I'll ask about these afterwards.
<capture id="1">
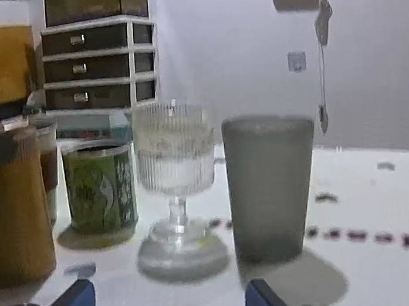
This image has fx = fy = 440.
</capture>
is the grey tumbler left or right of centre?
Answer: right
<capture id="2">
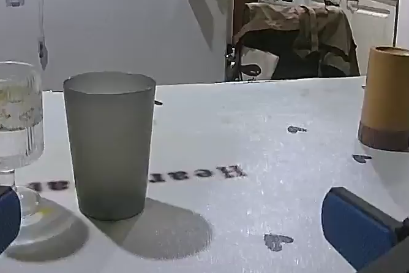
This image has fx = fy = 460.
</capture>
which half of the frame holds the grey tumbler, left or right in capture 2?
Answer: left
